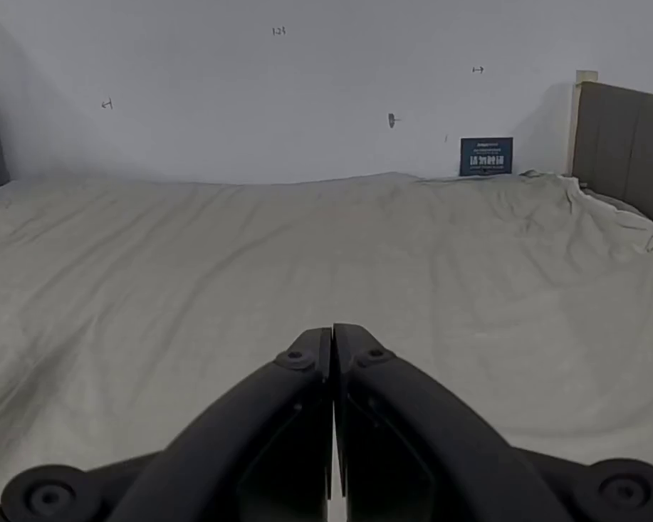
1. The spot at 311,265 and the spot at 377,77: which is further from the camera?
the spot at 377,77
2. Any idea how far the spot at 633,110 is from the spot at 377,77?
0.725 m
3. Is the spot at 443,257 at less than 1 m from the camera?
yes
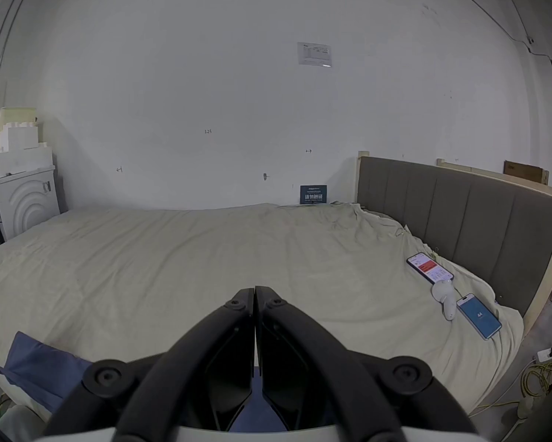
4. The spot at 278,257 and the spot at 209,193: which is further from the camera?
the spot at 209,193
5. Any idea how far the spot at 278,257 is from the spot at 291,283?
0.134 m
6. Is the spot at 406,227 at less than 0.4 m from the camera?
no
